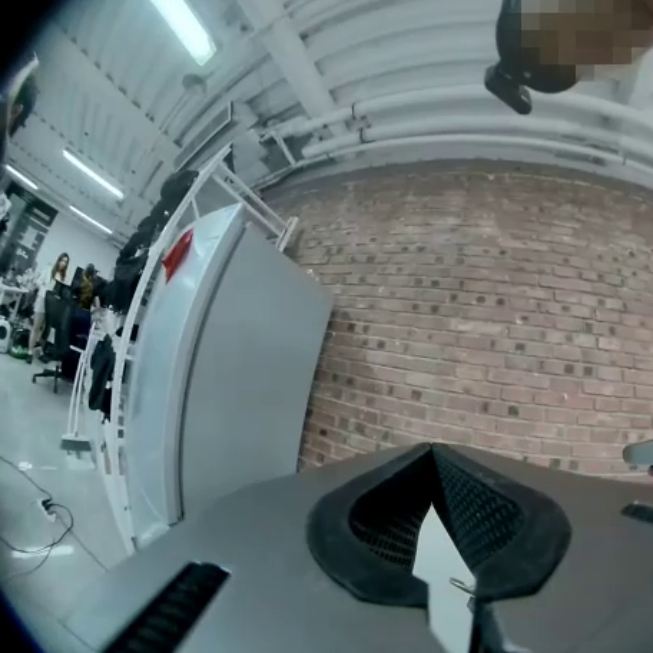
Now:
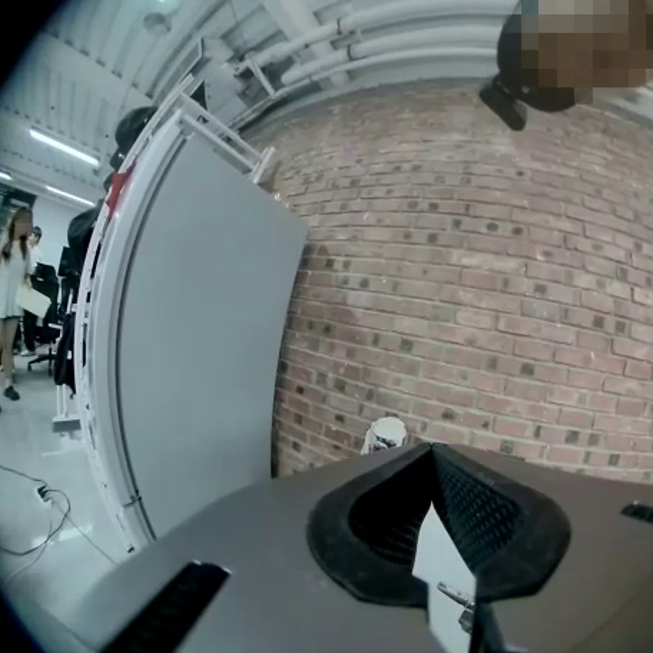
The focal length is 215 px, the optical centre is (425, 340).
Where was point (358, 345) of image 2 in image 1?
[376, 395]
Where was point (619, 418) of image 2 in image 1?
[594, 446]
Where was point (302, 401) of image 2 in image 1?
[325, 442]
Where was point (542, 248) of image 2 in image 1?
[520, 314]
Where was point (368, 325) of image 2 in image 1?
[384, 379]
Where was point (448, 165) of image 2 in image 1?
[446, 247]
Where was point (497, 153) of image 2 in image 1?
[484, 235]
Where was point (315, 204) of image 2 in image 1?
[337, 274]
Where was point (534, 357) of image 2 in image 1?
[518, 400]
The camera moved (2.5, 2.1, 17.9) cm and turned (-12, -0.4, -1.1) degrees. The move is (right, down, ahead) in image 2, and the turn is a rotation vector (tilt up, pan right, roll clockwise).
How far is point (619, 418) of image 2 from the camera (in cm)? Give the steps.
Match in image 1: (594, 446)
Lens distortion: too large to triangulate
Depth ≈ 50.5 cm
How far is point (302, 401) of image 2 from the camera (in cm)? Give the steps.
Match in image 1: (325, 442)
Lens distortion: too large to triangulate
Depth ≈ 70.9 cm
